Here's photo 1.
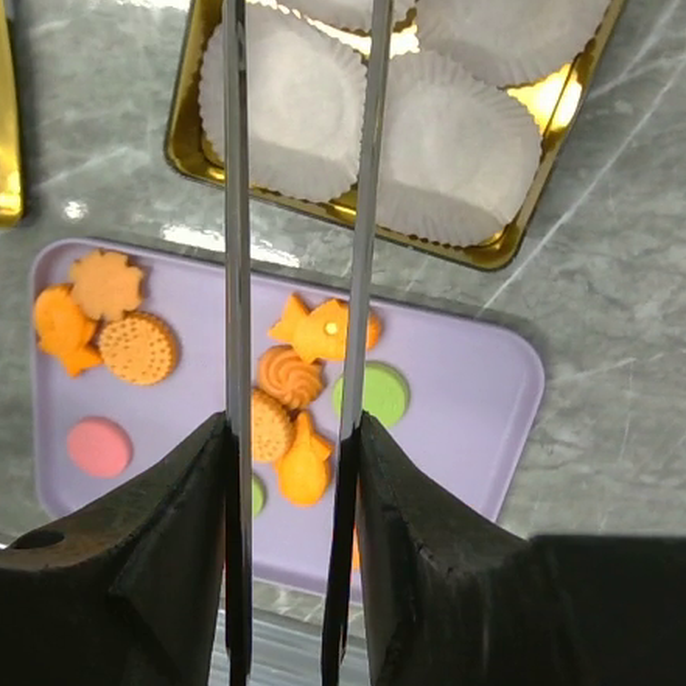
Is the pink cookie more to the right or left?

left

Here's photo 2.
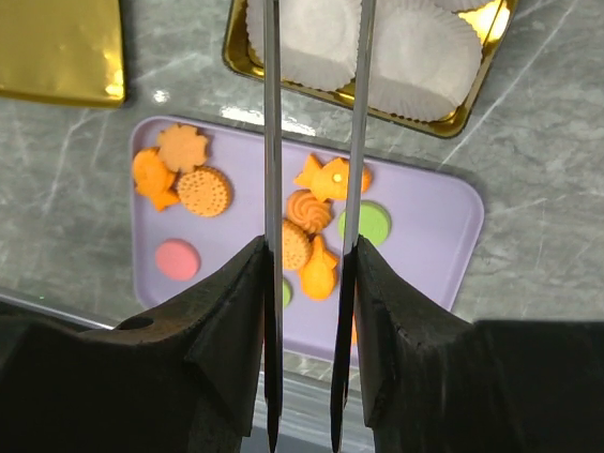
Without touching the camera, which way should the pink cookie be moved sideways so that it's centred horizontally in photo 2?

right

